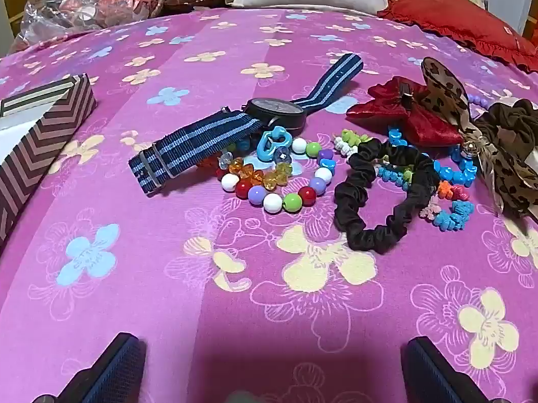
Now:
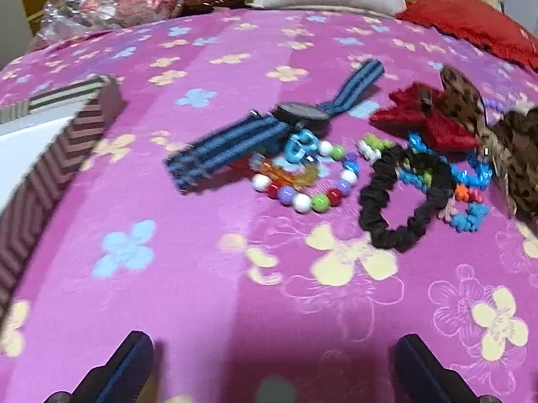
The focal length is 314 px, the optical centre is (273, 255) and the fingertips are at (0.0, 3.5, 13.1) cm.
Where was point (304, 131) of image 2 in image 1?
[276, 127]
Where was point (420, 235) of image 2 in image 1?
[401, 235]
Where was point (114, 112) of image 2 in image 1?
[85, 112]
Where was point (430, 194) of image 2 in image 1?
[411, 191]
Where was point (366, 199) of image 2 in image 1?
[342, 197]
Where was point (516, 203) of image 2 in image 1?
[503, 200]
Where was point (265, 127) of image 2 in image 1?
[235, 124]
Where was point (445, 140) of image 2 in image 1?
[427, 135]
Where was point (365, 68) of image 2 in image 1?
[343, 63]
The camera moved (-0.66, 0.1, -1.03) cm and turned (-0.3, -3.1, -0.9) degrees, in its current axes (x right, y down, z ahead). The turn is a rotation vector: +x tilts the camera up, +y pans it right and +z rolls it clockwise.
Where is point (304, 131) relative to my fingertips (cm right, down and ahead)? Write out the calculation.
Match in image 1: (276, 127)
Lens distortion: small
With the camera's turn undone = (276, 127) rotated by (0.3, 3.1, 0.9) degrees = (295, 125)
Disparity in x = 295 - 304 = -9 px, too small to triangulate
Depth ≈ 18.6 cm
Right of the camera ≈ 2.0 cm
Down from the camera ≈ -7.8 cm
Offset = (right, down, depth) - fingertips = (2.0, -7.8, 18.6) - (0.0, 3.5, 13.1) = (2.0, -11.3, 5.5) cm
Between the fingers? no
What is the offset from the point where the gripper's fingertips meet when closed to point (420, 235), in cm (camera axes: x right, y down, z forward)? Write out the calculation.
Match in image 1: (401, 235)
Lens distortion: too large to triangulate
Depth ≈ 14.1 cm
Right of the camera ≈ 7.2 cm
Down from the camera ≈ -1.0 cm
Offset = (right, down, depth) - fingertips = (7.2, -1.0, 14.1) - (0.0, 3.5, 13.1) = (7.2, -4.5, 1.0) cm
Between the fingers? no
